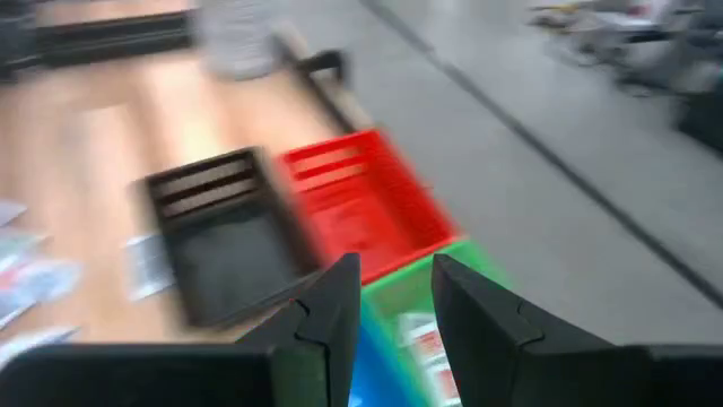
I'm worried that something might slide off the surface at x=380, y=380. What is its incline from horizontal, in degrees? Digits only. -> 78
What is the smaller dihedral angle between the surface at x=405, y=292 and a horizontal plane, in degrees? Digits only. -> 77
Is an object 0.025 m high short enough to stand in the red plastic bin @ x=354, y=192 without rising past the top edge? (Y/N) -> Y
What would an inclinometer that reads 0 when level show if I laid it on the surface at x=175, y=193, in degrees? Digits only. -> 76
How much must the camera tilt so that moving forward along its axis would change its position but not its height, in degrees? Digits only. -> 52
